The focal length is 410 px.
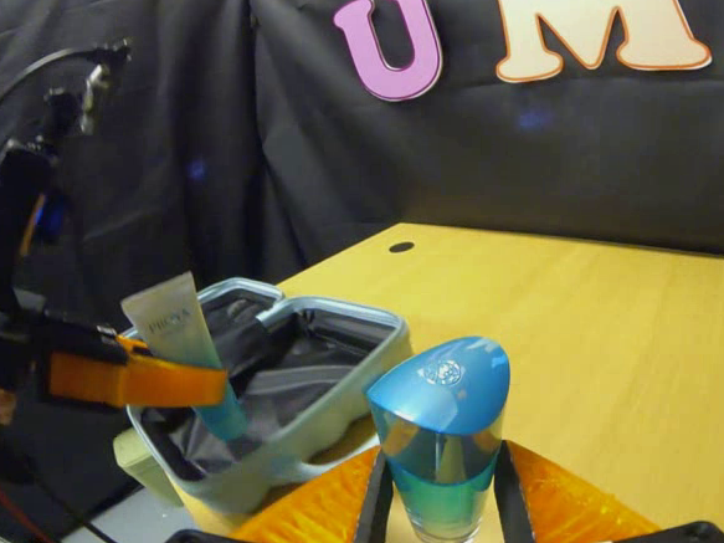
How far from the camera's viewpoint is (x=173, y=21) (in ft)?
2.694

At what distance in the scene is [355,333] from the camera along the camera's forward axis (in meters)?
0.503

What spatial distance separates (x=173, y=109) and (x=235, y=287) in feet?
2.096

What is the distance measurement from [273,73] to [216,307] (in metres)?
0.758

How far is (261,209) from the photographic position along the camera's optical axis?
1218 mm

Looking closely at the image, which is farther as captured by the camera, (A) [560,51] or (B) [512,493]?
(A) [560,51]

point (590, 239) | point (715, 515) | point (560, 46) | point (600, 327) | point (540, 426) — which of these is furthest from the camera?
point (590, 239)

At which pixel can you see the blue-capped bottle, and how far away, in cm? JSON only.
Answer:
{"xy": [438, 439], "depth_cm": 9.1}

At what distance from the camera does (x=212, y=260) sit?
1186 millimetres

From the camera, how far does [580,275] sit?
21.70 inches

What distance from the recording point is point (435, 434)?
0.091m

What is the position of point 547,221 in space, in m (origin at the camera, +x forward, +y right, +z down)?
(0.703, 0.354, -0.111)

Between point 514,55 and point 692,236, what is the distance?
0.486m

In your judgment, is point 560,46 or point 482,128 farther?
point 482,128

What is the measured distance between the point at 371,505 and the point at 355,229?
1.012 m

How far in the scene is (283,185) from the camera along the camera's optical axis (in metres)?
1.142

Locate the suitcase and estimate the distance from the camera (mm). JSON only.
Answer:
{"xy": [291, 383], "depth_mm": 477}

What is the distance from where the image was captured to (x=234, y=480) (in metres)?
0.277

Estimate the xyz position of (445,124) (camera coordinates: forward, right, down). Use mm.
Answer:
(745, 158, -338)
